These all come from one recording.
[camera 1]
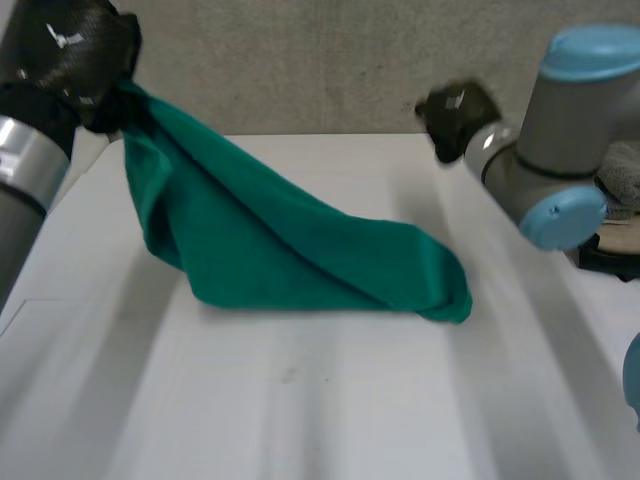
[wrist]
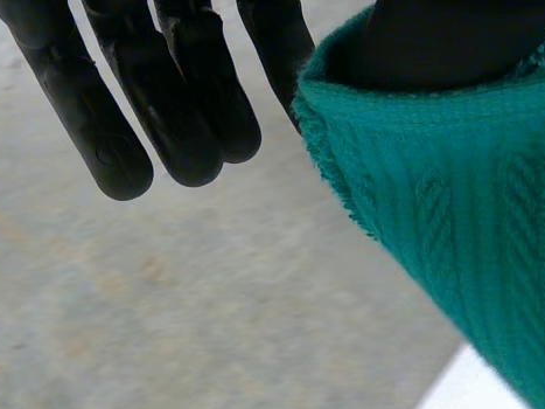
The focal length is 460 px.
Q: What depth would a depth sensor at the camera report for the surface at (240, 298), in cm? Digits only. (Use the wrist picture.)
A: 65.6
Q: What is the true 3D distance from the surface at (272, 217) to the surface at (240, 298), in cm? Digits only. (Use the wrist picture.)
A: 12.5
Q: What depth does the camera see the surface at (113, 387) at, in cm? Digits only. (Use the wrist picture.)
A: 61.1
